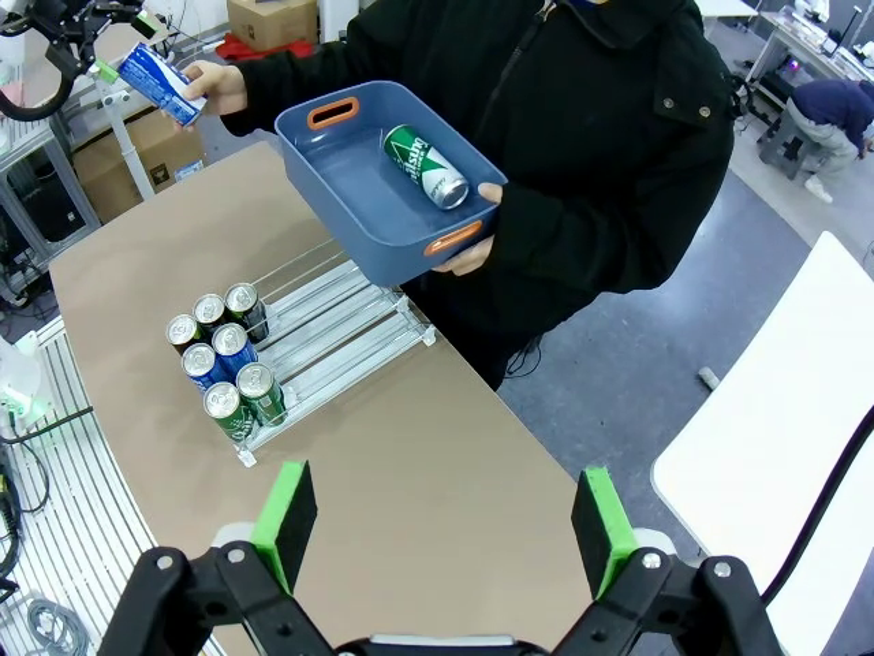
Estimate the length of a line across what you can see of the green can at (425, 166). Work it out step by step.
Physical size ≈ 4.9 cm
Opposite edges: (413, 179), (439, 153)
Size in pixels = √((439 - 413)² + (179 - 153)²) = 37 px
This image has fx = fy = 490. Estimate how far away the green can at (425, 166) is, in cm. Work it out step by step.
Distance from the camera = focal length × physical size / size in pixels = 490 × 4.9 / 37 = 64.9 cm
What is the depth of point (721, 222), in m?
2.411
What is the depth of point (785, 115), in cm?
256.9
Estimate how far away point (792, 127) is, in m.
2.592
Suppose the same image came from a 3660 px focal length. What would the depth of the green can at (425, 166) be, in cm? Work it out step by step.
Distance from the camera = focal length × physical size / size in pixels = 3660 × 4.9 / 37 = 484.7 cm
